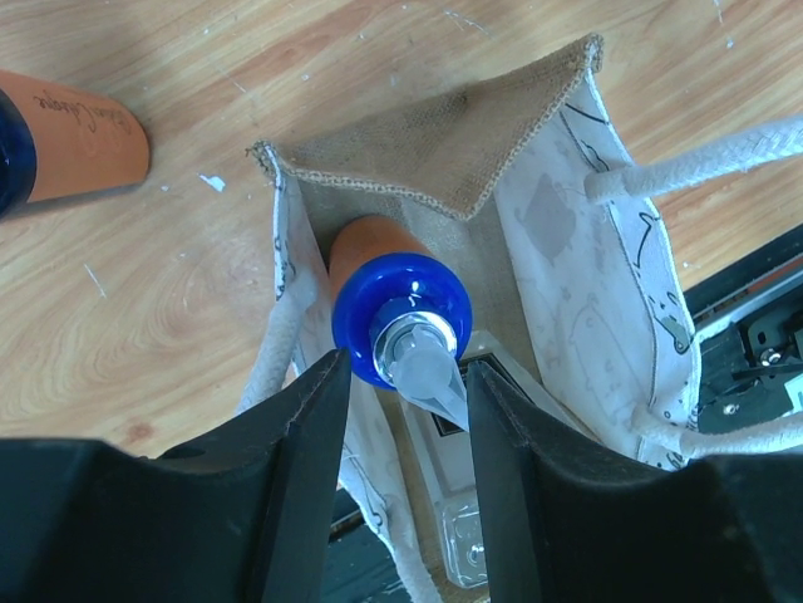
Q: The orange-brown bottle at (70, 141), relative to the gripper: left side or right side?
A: Left
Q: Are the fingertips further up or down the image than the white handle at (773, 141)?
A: Down
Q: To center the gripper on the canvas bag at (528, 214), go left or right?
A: Right
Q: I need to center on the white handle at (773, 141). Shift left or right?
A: Right
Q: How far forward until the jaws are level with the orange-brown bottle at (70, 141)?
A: 3.3 inches
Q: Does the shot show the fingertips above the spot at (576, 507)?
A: Yes
